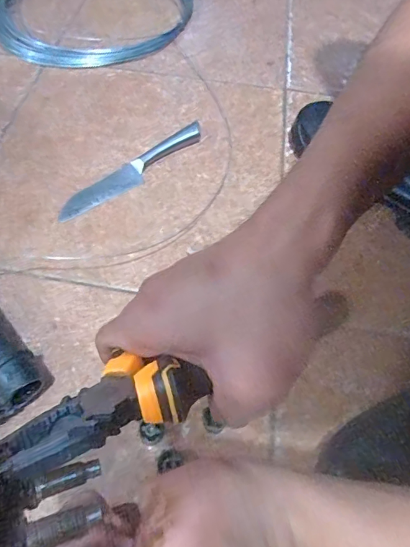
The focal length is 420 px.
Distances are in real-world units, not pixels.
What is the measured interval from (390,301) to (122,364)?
0.147 metres

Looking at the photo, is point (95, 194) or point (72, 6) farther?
point (72, 6)

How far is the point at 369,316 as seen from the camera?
0.240m

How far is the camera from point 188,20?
0.738 meters

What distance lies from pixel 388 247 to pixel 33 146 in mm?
502

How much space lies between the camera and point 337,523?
185 mm

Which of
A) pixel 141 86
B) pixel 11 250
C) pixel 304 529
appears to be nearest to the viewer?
pixel 304 529

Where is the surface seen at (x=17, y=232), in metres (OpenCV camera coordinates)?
(-0.232, -0.054, 0.498)

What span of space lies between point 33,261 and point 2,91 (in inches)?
12.86

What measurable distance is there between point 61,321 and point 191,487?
0.331 meters

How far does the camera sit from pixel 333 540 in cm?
18.1

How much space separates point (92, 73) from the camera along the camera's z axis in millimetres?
647

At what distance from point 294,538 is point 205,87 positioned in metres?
0.629

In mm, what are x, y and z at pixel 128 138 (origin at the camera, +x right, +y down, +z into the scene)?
(-113, -201, 591)

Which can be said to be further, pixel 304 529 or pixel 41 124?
pixel 41 124

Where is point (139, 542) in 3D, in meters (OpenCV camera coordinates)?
(-0.021, 0.082, 0.142)

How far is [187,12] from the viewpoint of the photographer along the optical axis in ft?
2.461

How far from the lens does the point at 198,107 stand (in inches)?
24.83

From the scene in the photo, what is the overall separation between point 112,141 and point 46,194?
0.422 feet

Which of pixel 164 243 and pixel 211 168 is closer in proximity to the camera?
pixel 164 243

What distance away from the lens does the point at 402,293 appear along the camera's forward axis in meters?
0.238

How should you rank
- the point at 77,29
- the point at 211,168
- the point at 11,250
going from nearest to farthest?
the point at 11,250, the point at 211,168, the point at 77,29

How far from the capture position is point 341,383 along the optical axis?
0.232 metres
